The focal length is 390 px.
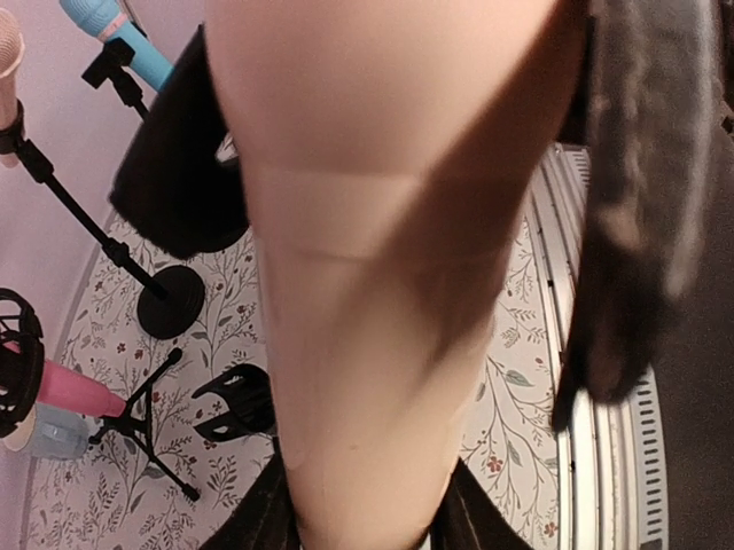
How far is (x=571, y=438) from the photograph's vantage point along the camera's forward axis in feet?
1.107

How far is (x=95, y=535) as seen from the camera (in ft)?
1.127

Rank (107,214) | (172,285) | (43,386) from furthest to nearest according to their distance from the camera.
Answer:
(107,214) → (172,285) → (43,386)

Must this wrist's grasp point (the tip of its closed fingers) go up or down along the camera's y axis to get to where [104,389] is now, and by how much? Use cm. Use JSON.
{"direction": "down", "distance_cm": 4.9}

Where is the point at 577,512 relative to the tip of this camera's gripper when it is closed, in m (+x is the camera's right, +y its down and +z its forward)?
(0.212, 0.189, 0.203)

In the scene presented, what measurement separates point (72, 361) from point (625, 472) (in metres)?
0.753

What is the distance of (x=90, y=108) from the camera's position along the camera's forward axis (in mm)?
592

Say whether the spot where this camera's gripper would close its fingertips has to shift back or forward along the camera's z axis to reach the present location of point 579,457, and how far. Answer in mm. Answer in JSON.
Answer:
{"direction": "forward", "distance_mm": 231}

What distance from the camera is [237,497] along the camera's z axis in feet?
1.185

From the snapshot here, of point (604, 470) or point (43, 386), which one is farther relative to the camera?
point (604, 470)

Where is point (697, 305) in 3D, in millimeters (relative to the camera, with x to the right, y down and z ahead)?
(428, 45, 372)

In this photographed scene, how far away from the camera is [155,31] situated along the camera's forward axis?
0.686 meters

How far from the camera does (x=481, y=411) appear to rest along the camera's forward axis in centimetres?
37.2

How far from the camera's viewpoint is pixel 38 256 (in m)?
0.496

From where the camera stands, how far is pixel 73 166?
0.570 meters

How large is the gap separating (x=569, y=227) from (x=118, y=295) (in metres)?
0.669

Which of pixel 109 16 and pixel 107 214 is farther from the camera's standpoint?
pixel 107 214

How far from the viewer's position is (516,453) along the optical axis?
343 millimetres

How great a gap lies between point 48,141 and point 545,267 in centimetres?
80.4

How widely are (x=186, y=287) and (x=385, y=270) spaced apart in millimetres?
525

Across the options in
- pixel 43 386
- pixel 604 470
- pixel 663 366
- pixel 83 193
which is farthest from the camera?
pixel 83 193

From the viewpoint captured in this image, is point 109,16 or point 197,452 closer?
point 109,16

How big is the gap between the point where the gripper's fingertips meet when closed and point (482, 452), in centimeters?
31.2

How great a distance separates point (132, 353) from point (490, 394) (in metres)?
0.468

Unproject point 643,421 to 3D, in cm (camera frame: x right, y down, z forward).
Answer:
(30.2, 16.3, 32.5)

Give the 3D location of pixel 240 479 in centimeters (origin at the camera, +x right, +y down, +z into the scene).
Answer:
(-13.5, 23.0, 37.3)
